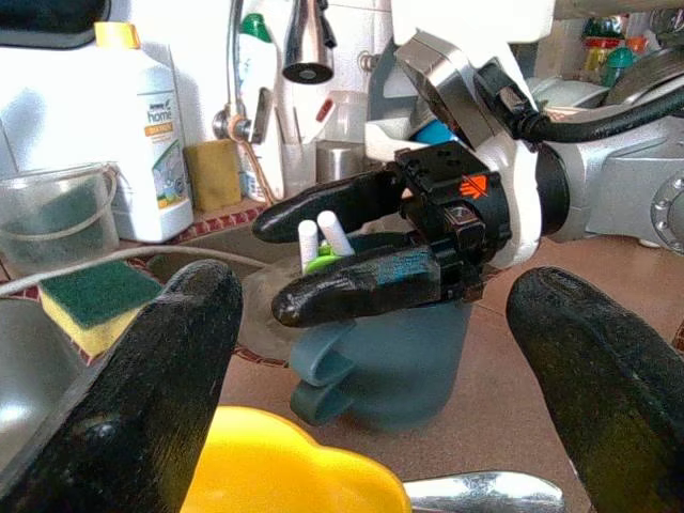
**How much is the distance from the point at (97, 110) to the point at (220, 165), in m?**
approximately 0.171 meters

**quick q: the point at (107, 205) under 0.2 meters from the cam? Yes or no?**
no

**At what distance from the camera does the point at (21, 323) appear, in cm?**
approximately 39.8 centimeters

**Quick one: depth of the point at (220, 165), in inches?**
approximately 22.9 inches

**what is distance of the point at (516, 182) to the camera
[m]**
approximately 0.174 meters

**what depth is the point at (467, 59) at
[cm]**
approximately 14.7 centimeters

